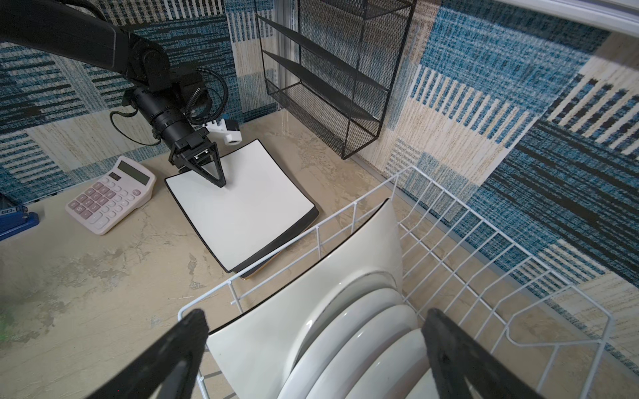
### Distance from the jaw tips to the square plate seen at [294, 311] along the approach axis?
6.4 centimeters

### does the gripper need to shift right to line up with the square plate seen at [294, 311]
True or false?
false

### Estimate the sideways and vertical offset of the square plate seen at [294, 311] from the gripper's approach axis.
1.6 centimeters to the left, 7.4 centimeters down

